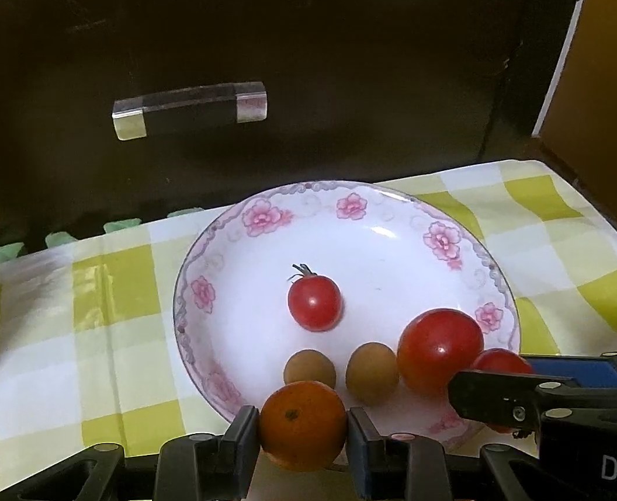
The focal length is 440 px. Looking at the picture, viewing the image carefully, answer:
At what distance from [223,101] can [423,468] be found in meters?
0.222

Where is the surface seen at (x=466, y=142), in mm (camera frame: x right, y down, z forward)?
(127, -91, 335)

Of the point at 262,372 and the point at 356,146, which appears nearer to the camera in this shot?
the point at 262,372

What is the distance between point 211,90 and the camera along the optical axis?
24.8 cm

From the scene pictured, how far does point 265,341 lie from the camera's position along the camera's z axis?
0.231 m

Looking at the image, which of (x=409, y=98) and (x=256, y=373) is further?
(x=409, y=98)

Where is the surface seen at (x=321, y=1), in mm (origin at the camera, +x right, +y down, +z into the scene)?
(7, -149, 230)

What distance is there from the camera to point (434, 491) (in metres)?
0.071

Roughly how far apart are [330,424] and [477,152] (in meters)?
0.288

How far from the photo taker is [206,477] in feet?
0.315

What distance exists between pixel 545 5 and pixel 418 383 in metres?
0.282

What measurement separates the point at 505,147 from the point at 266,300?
0.814 feet

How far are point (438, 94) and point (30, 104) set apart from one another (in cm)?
27.2

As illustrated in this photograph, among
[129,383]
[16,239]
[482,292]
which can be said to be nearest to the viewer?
[129,383]

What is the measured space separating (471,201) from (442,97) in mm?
84

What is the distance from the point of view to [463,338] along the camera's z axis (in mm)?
193

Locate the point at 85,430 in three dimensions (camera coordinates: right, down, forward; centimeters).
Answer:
(-11.7, 8.9, 19.2)

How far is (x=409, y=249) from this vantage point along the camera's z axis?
279 millimetres

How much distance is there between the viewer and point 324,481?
187 mm

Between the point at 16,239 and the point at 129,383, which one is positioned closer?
the point at 129,383

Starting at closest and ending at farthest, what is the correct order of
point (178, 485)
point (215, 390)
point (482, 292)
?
point (178, 485) < point (215, 390) < point (482, 292)

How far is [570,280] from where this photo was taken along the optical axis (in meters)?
0.285

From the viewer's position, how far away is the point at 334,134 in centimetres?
30.1
